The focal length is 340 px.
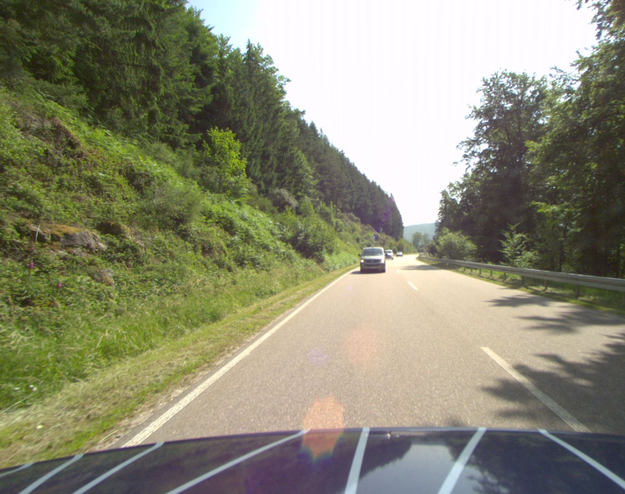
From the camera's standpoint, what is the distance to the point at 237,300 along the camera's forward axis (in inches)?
466

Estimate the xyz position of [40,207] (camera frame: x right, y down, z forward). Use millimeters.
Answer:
(-7104, -1033, 10538)

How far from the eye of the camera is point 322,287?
54.3ft

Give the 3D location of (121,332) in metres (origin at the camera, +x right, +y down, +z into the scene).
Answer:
(-3.77, 1.75, 7.67)

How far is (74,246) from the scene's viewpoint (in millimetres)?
10425

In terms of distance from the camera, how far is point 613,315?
7.07m

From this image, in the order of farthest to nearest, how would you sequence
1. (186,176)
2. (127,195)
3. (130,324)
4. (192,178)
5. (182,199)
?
1. (192,178)
2. (186,176)
3. (182,199)
4. (127,195)
5. (130,324)

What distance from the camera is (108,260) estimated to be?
11.3 m

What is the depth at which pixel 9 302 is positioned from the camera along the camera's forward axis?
23.8 feet

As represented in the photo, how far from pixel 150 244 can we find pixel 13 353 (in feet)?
30.4

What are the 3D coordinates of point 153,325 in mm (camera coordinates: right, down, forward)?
(-3305, 1695, 8006)

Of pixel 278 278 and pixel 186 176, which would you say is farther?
pixel 186 176

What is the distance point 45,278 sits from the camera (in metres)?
9.25

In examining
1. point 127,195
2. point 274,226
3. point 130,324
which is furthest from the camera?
point 274,226

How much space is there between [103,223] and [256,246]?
1062cm

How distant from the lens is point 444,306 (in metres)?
9.54

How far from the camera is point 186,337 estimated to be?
26.4 ft

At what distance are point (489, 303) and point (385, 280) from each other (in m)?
8.98

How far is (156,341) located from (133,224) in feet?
27.0

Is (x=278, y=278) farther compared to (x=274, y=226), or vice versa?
(x=274, y=226)

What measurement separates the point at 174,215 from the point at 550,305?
14.2 m

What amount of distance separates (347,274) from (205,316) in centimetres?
1628

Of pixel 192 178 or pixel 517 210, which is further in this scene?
pixel 517 210
